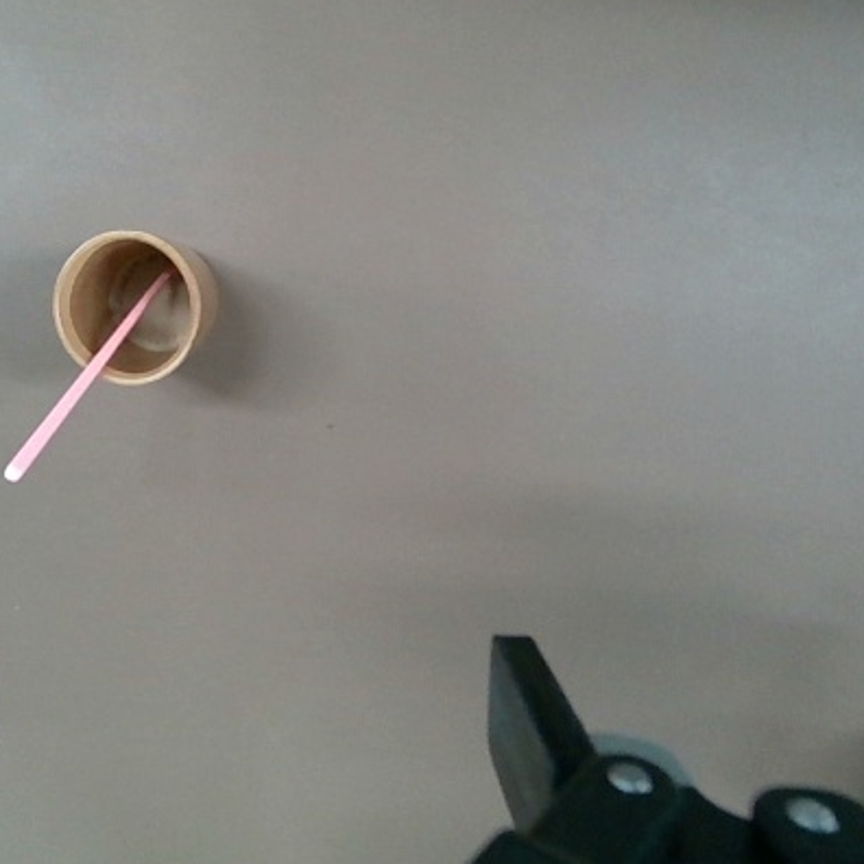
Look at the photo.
Horizontal centring check: should the pink chopstick at (99, 361) move left or right, with the camera held still?
right

Robot gripper question: is the tan-brown cup at (114, 289) within 20cm of the fingertips in a straight line?
no

In the image, which vertical direction moves the gripper toward the pink chopstick at (99, 361)?
up

Is 21cm of forward travel enough to carry the fingertips beyond the point where they line up with the pink chopstick at (99, 361)?
no

